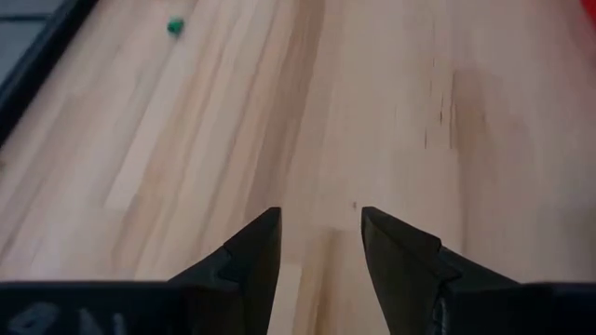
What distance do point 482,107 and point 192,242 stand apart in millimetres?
228

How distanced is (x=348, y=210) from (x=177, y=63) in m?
0.215

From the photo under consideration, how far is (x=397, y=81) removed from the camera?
0.783 feet

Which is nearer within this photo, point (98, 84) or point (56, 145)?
point (56, 145)

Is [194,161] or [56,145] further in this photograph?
[56,145]

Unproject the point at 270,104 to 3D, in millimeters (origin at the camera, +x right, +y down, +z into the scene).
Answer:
(-24, -54, 248)

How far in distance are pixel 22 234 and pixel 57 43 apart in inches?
8.16

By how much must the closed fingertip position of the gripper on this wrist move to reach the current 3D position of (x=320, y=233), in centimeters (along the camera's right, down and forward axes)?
(0.3, 2.2, 8.7)

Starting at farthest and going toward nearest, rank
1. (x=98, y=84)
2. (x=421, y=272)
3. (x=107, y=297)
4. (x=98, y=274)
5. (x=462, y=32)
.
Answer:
(x=98, y=84)
(x=462, y=32)
(x=98, y=274)
(x=421, y=272)
(x=107, y=297)

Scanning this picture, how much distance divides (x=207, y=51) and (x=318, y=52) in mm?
109

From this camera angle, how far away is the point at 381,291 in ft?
0.292

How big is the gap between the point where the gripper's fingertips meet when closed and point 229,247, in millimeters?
46

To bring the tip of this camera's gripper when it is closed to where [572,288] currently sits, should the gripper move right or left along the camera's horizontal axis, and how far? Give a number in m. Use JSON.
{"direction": "right", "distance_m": 0.022}

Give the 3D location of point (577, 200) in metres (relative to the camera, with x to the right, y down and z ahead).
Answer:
(0.169, 0.018, 0.181)

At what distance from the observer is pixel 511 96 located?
0.218m

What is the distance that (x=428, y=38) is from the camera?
252 mm

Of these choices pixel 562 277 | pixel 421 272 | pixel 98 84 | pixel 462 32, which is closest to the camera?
pixel 421 272

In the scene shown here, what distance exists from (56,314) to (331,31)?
285 mm

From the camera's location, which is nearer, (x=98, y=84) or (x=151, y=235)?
(x=151, y=235)

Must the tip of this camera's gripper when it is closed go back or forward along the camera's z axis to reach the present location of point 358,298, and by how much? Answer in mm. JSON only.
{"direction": "forward", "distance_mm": 68}

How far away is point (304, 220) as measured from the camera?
203 mm

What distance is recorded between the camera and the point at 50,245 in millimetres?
223

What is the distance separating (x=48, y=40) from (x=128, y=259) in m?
0.262

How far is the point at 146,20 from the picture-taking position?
32.4 cm

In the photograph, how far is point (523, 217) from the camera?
0.598 feet

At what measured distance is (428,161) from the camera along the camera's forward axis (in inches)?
8.13

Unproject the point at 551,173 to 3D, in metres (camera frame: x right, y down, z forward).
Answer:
(0.161, 0.002, 0.190)
